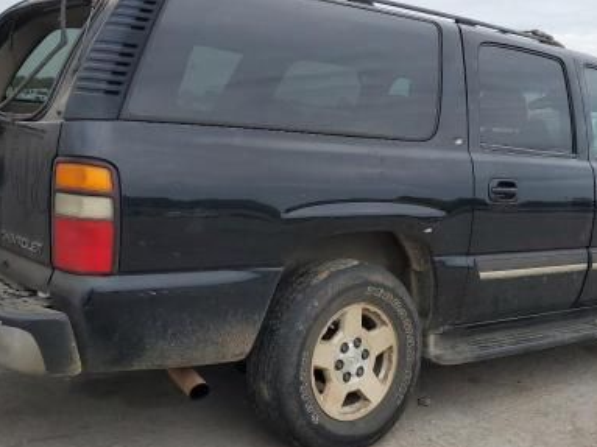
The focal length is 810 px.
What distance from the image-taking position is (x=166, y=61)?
287 cm

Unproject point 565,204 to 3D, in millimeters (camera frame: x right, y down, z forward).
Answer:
(1337, -94, 4027)

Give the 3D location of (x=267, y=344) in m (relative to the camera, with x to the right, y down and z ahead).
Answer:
(-0.12, 0.47, 3.13)

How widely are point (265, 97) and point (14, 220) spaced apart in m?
1.03

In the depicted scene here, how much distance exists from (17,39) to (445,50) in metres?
2.05

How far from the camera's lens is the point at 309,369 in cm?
318

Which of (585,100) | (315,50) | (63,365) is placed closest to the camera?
(63,365)

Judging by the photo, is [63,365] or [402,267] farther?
[402,267]

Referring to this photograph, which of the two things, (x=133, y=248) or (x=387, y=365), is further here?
(x=387, y=365)

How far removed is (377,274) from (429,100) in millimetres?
831

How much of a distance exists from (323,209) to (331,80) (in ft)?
1.80

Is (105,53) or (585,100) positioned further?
(585,100)

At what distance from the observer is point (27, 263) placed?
2975 mm

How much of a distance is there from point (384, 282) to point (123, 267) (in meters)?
1.12

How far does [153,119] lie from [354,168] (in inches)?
33.2

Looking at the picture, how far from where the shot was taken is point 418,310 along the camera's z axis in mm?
3696

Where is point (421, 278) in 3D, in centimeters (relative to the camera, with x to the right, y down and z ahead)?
(55, 25, 364)

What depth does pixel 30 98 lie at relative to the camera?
3438 mm

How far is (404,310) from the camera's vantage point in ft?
11.3

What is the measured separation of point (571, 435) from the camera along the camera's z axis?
3728mm

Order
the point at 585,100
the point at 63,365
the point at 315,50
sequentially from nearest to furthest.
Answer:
the point at 63,365 < the point at 315,50 < the point at 585,100

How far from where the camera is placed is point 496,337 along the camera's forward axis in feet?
12.8

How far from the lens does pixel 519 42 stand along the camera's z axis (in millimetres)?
4081
